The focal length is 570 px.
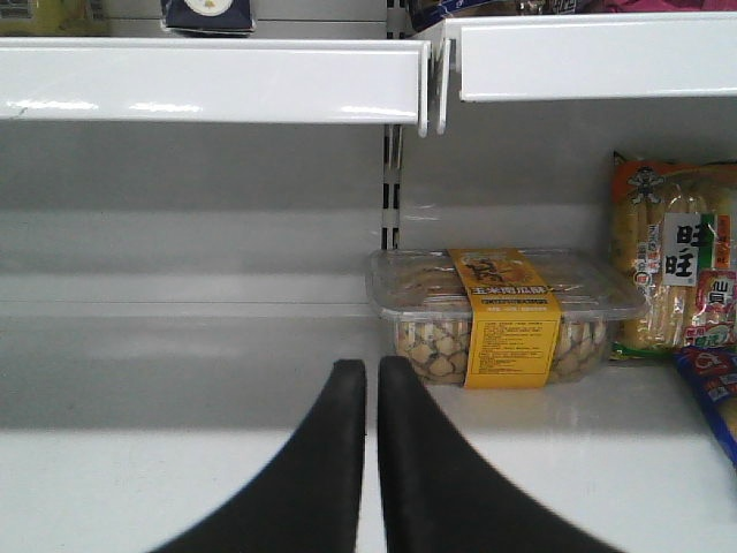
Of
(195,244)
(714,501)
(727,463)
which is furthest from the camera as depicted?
(195,244)

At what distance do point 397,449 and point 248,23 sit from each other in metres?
0.238

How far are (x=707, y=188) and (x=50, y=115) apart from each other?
55.7 centimetres

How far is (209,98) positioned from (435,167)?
0.392 m

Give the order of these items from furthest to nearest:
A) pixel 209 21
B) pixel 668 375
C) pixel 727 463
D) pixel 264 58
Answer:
pixel 668 375 → pixel 727 463 → pixel 209 21 → pixel 264 58

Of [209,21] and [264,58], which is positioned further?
[209,21]

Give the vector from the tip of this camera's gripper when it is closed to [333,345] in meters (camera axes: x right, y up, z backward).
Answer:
(-0.038, -0.062, -0.471)

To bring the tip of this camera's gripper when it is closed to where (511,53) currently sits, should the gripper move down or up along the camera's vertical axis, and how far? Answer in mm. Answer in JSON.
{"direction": "up", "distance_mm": 104}

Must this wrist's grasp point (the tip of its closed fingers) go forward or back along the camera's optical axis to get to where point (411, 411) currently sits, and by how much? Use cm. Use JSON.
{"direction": "back", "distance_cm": 2.9}

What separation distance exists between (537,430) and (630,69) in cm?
32.8

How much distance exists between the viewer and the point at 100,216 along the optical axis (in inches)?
23.71

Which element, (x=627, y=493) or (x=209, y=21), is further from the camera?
(x=627, y=493)

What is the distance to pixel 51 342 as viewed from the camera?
1.944 ft

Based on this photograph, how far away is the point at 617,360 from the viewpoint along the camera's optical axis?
559 mm

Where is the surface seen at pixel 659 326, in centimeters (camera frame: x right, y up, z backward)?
(27.8, -6.7, -55.1)

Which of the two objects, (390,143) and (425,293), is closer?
(425,293)

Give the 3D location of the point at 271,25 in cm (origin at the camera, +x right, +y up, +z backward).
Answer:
(-9.4, 22.0, -54.3)

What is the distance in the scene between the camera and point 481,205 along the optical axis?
1.982 ft

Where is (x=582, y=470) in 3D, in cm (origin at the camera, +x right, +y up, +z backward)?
(15.5, -15.6, -41.8)

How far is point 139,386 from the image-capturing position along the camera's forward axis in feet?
1.706

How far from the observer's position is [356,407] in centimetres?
9.3

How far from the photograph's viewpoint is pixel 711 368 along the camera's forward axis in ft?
1.647

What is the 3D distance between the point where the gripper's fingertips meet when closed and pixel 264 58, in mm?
151

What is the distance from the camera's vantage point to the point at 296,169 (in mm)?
588

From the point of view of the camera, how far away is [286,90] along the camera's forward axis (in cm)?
22.2

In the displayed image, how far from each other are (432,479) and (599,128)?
572 mm

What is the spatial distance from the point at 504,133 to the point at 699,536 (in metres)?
0.379
